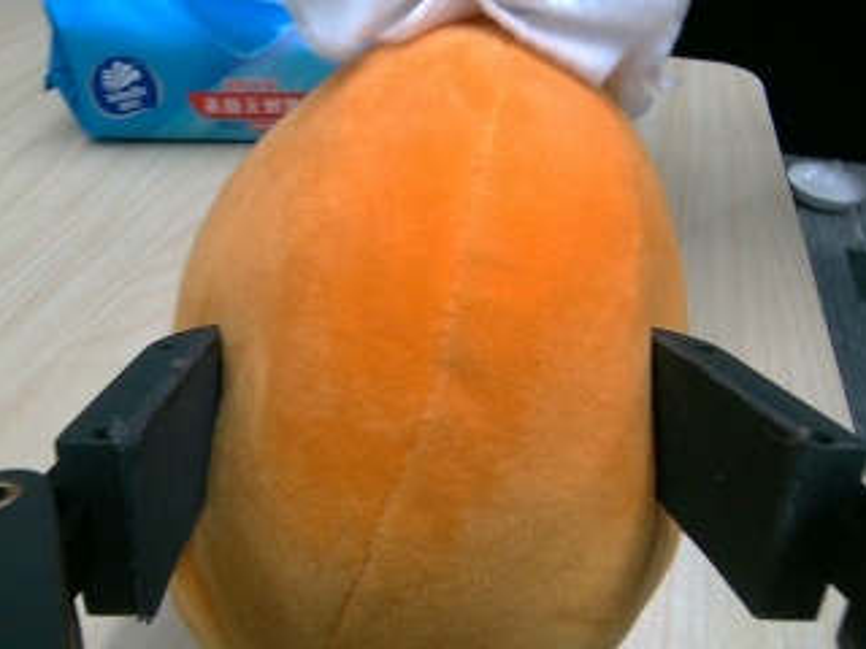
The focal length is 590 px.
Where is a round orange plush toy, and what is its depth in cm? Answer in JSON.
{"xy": [434, 282], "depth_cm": 7.6}
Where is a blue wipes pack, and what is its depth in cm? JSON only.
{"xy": [171, 68], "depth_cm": 27.4}
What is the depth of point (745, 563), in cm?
6.9
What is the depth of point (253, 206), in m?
0.090
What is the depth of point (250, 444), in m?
0.079
